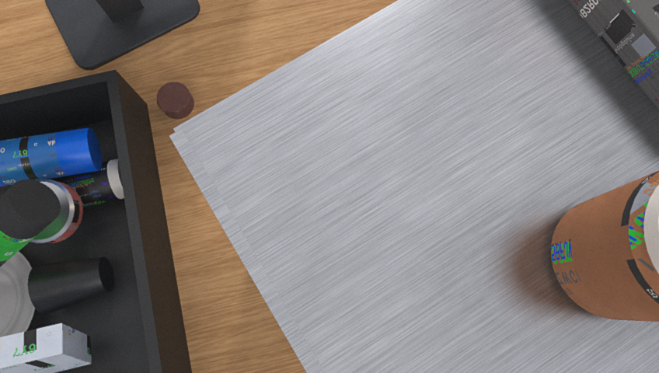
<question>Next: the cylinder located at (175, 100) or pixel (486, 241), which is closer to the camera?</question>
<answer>The nearer one is pixel (486, 241).</answer>
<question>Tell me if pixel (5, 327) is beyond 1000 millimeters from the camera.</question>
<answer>nope</answer>
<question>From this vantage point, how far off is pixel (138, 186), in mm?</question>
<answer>Roughly 665 millimeters.</answer>
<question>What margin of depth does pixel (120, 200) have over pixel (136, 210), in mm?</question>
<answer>123 millimeters more distance.</answer>
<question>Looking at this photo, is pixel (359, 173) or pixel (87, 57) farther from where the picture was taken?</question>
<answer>My answer is pixel (87, 57).</answer>
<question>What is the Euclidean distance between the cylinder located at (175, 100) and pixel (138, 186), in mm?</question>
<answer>Somewhere around 168 millimeters.</answer>
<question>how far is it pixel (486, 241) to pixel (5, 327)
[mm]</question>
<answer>About 678 millimeters, straight-line.</answer>
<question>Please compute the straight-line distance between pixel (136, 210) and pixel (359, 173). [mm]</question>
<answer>The distance is about 390 millimeters.</answer>
